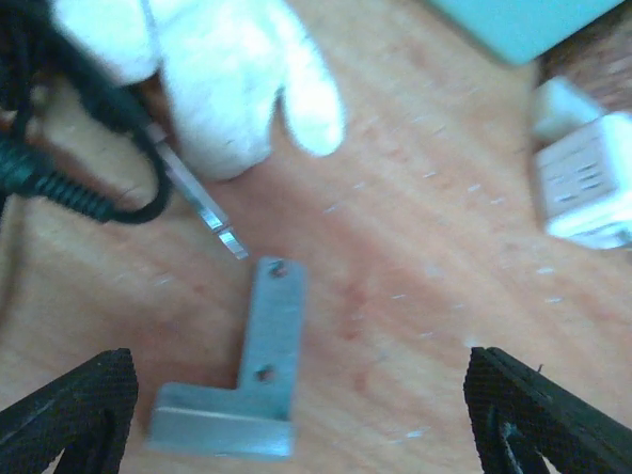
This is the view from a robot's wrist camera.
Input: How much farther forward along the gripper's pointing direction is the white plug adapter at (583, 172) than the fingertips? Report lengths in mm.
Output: 157
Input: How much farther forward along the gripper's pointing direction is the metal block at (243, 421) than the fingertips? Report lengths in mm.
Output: 19
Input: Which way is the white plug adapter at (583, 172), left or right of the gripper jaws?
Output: right
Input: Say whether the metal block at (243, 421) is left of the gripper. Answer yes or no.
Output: yes
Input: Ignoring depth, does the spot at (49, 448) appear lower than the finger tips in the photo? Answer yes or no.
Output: yes
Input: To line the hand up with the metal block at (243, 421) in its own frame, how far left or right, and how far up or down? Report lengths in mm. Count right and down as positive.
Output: -18, 41
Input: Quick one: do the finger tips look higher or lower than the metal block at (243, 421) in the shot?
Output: higher
